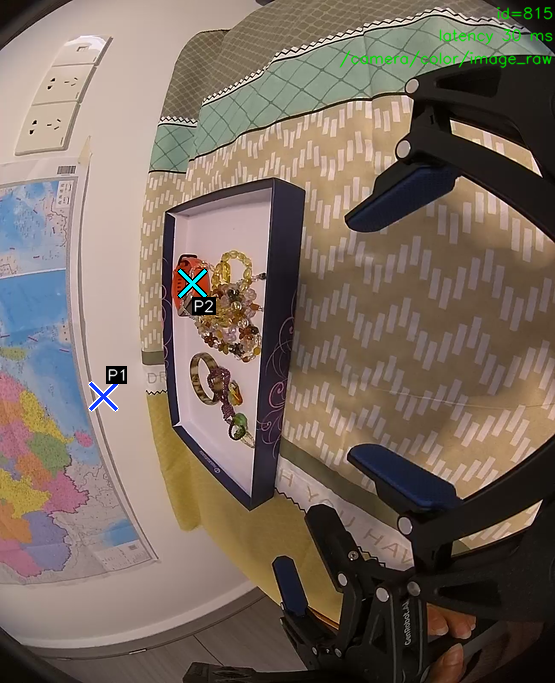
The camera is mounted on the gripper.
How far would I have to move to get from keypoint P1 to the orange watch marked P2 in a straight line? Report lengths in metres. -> Approximately 0.264 meters.
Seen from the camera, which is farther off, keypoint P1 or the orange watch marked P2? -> Keypoint P1.
